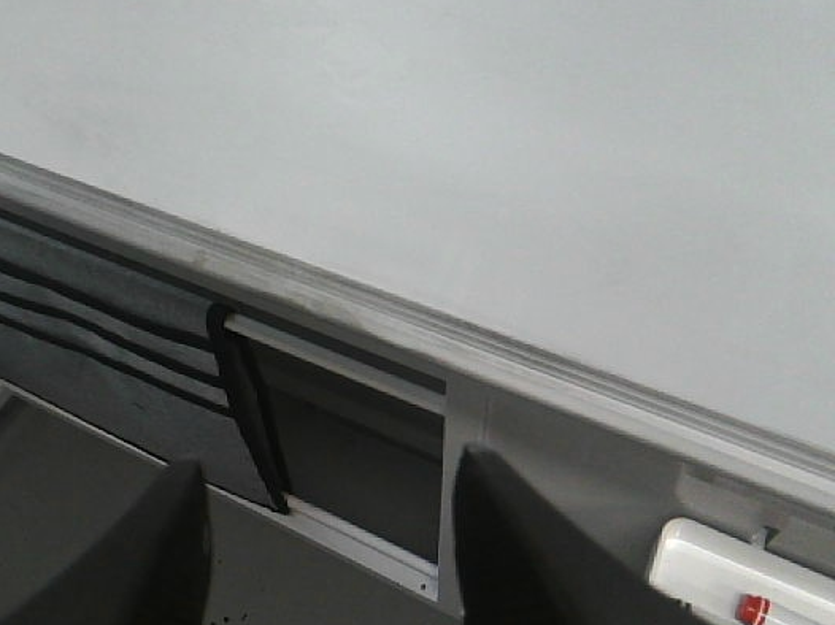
whats the distance gripper tips -> the marker at (777,622)
(in cm) Format: JSON
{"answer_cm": 32.0}

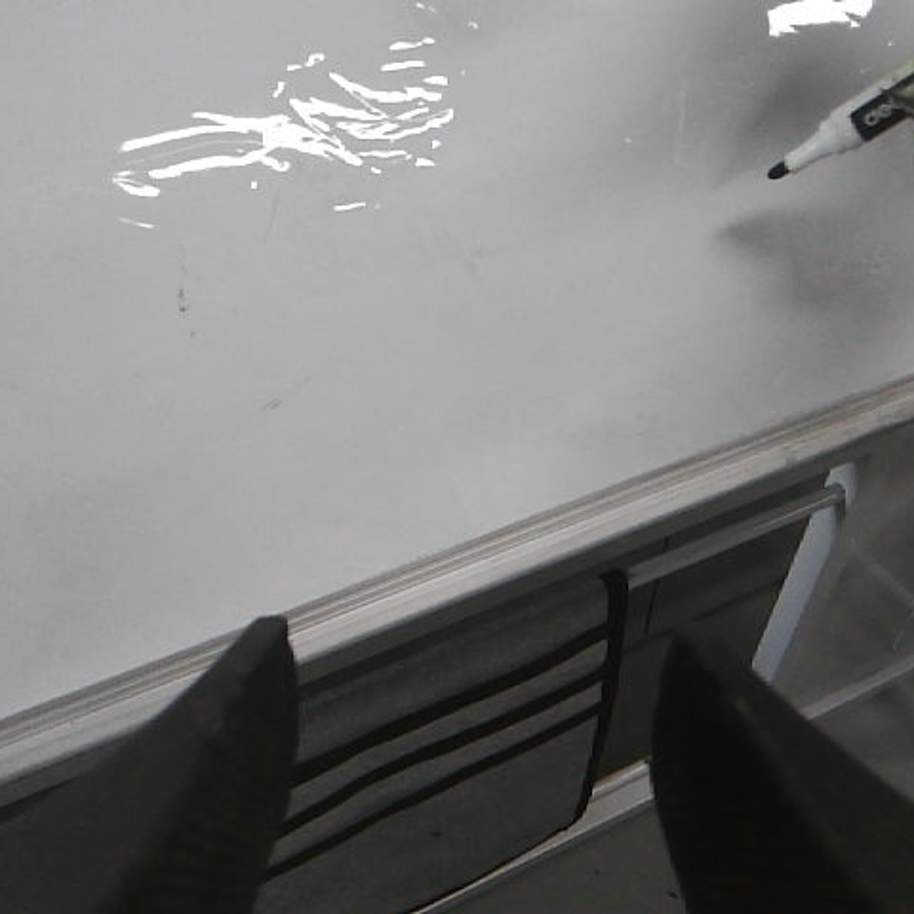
whats the distance gripper tips -> the whiteboard at (271,299)
(in cm) Format: JSON
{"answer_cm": 19.8}

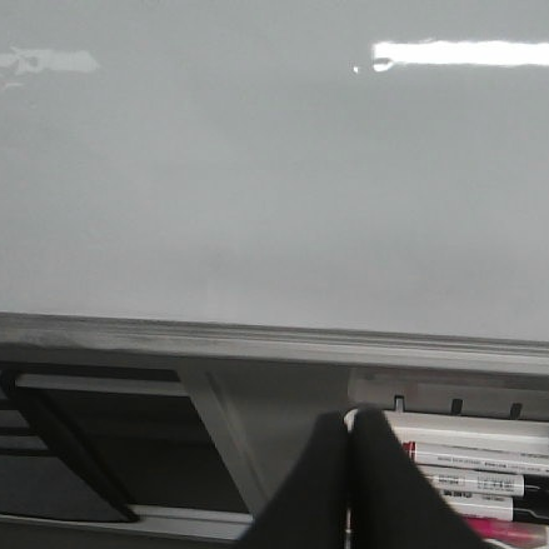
whats the distance gripper tips -> the whiteboard at (220,161)
(in cm) Format: JSON
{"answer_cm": 21.0}

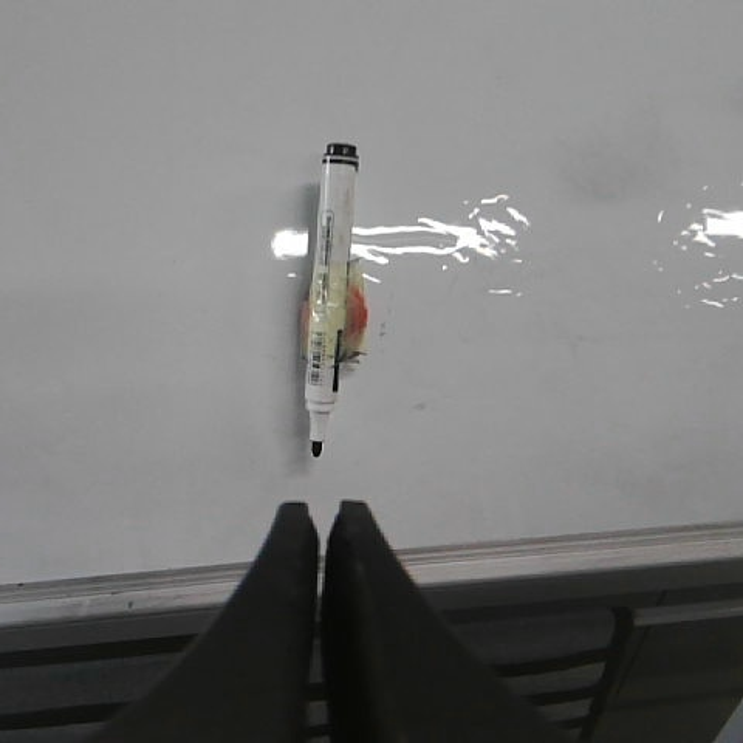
whats the distance gripper tips -> the marker at (341,163)
(in cm) Format: JSON
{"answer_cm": 23.3}

